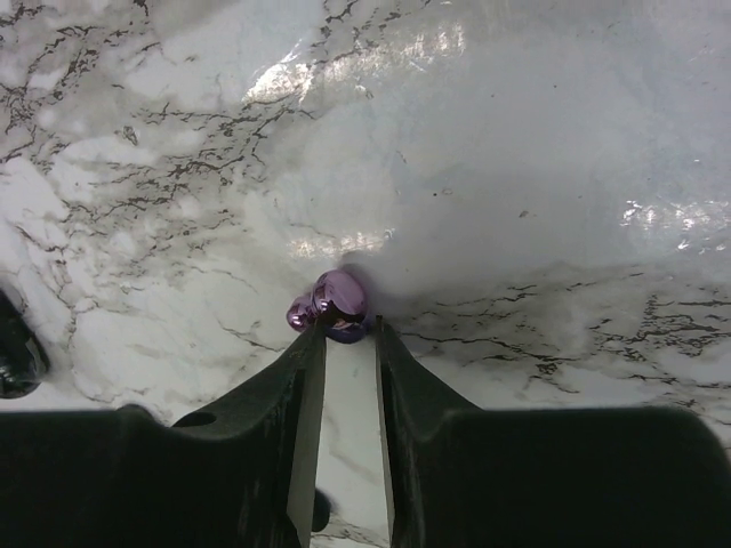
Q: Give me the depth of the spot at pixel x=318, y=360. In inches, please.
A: About 5.3 in
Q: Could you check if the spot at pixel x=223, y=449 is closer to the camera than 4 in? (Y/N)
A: Y
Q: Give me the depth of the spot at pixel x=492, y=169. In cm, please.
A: About 11.7 cm
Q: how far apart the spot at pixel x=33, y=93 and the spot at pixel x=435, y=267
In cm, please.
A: About 16.1 cm
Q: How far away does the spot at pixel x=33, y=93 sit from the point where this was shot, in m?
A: About 0.164 m
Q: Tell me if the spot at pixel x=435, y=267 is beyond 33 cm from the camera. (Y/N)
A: N
